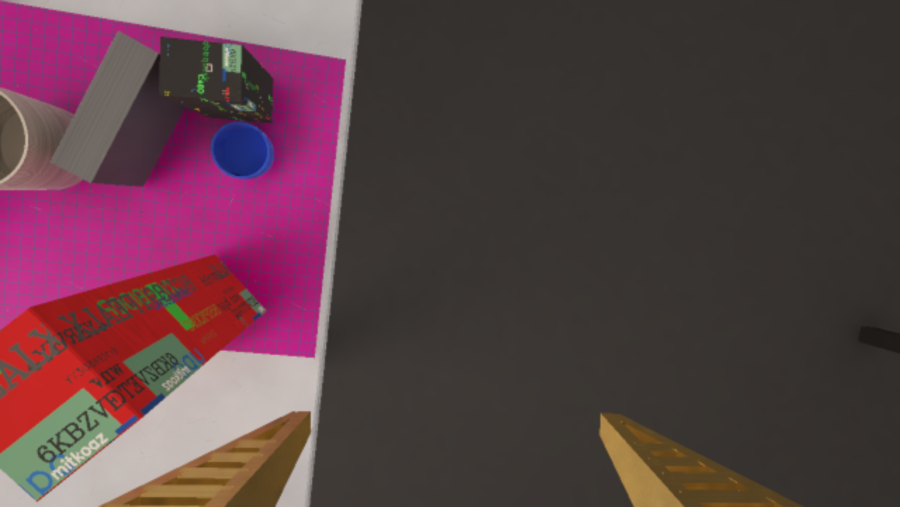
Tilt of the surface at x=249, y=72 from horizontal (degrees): 90
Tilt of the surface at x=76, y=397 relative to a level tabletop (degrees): 0
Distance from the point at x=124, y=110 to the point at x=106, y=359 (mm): 192
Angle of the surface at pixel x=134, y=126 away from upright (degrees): 0
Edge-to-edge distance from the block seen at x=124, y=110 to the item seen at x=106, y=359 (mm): 78
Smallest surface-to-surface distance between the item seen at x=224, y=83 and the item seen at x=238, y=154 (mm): 4
